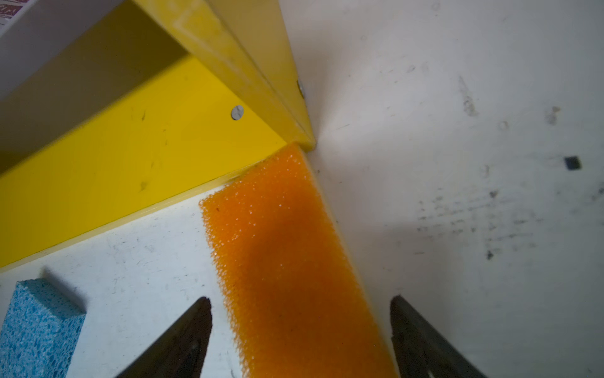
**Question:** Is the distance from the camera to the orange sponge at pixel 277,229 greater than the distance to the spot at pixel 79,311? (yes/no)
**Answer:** No

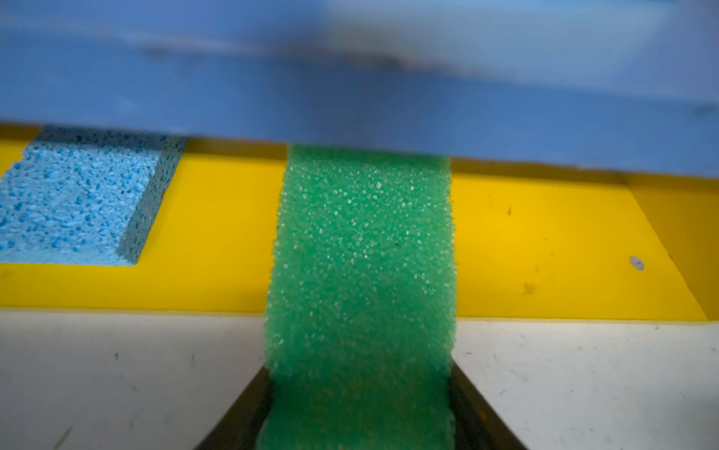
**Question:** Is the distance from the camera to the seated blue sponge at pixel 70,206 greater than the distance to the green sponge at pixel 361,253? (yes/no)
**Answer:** Yes

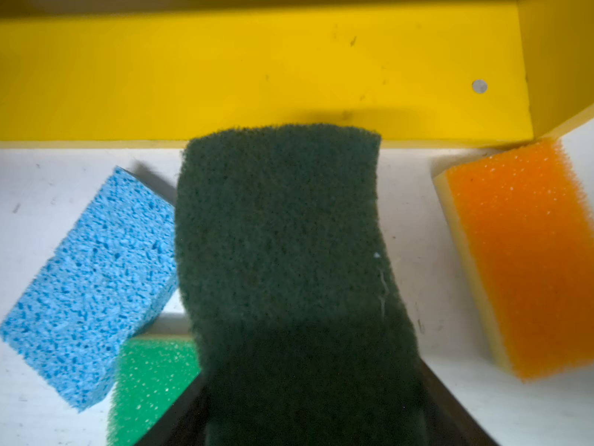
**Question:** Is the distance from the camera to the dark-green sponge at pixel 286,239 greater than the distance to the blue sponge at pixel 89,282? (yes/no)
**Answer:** No

